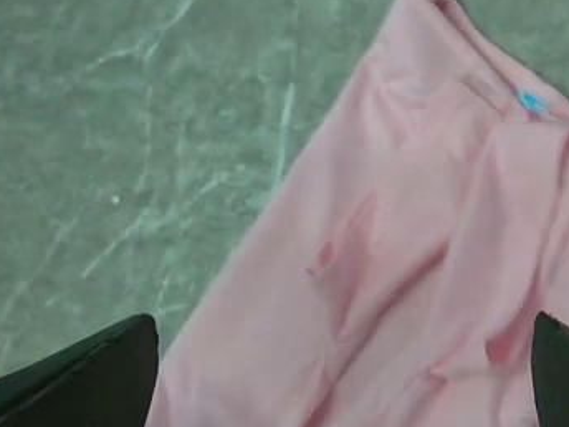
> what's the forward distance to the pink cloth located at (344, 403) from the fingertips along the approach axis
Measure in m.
About 0.104 m.
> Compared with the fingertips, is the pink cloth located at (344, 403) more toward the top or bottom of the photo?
Bottom.
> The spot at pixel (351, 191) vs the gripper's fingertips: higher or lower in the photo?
Higher.
